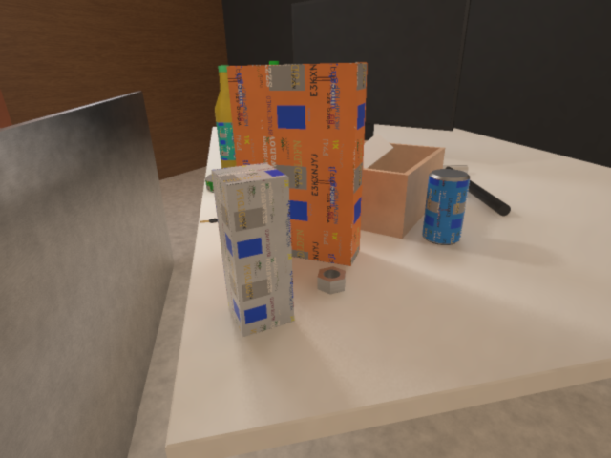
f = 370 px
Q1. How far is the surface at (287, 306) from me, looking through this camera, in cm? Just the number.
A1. 45.3

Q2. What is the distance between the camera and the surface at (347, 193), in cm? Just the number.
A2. 54.5

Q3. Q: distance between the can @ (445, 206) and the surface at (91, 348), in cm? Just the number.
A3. 94.4

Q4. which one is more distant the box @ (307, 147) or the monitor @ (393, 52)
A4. monitor

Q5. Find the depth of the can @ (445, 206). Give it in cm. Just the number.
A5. 62.2

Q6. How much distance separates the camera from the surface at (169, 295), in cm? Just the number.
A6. 199.2

